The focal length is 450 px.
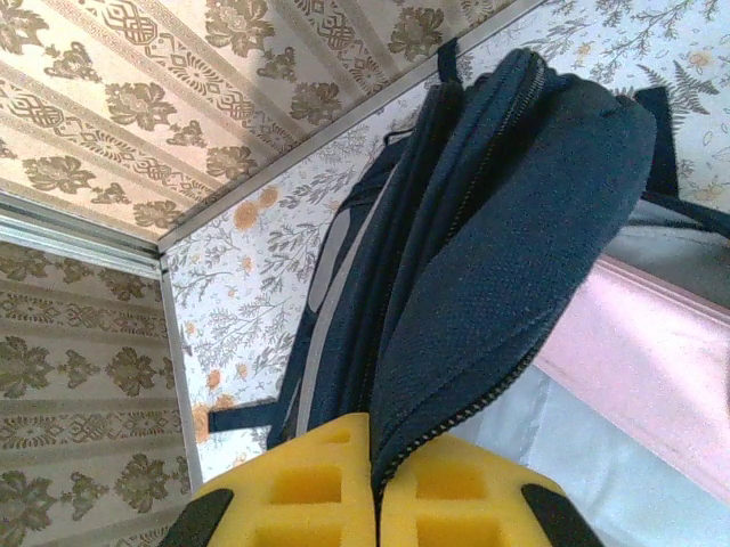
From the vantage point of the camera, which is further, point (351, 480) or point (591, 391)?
point (591, 391)

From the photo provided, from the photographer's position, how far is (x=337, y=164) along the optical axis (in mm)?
534

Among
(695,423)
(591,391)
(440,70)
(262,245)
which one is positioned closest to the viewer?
(695,423)

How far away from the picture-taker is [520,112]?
86 millimetres

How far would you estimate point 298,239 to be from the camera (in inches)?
21.06

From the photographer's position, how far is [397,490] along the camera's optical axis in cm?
6.3

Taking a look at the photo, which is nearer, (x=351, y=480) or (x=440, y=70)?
(x=351, y=480)

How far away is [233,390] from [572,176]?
0.521m

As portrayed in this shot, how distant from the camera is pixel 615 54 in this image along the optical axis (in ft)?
1.360

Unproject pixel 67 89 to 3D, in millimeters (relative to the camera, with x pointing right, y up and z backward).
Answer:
(-295, 181, -430)

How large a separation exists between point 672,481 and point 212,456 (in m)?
0.454

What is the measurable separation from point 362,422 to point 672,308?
234 millimetres

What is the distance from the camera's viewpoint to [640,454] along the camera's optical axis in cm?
30.6

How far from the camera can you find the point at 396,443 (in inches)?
2.55

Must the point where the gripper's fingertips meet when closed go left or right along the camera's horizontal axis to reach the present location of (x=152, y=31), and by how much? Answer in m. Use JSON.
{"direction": "left", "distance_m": 0.203}

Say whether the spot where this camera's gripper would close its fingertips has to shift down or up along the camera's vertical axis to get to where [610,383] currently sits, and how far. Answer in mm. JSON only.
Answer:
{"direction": "down", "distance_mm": 33}

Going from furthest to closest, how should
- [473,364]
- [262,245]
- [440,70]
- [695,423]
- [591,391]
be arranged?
[262,245], [440,70], [591,391], [695,423], [473,364]

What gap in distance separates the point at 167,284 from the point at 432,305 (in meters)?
0.655

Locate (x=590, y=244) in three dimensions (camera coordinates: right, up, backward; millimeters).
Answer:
(32, 4, -65)

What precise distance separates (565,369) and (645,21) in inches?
13.56

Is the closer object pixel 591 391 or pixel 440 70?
pixel 591 391

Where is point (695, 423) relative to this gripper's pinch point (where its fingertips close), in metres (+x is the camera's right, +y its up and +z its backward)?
(0.173, -0.046, -0.142)

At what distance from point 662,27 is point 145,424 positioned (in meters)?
0.718

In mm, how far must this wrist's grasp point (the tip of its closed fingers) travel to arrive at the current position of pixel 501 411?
287

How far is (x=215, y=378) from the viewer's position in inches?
21.45

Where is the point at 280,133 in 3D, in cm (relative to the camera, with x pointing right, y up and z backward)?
(-11.4, 18.1, -57.0)

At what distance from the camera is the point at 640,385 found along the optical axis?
259 millimetres
